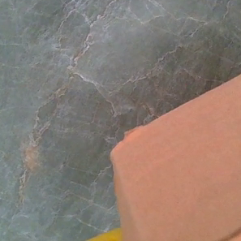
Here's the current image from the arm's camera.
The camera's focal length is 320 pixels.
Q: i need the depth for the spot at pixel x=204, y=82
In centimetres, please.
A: It's roughly 22.3 cm from the lens.
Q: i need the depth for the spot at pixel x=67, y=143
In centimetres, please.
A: It's roughly 21.2 cm from the lens.
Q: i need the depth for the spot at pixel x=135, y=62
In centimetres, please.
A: It's roughly 21.5 cm from the lens.
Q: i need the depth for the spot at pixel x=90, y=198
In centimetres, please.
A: It's roughly 21.6 cm from the lens.
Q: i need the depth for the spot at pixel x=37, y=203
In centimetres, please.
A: It's roughly 21.1 cm from the lens.
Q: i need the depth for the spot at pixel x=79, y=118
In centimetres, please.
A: It's roughly 21.2 cm from the lens.
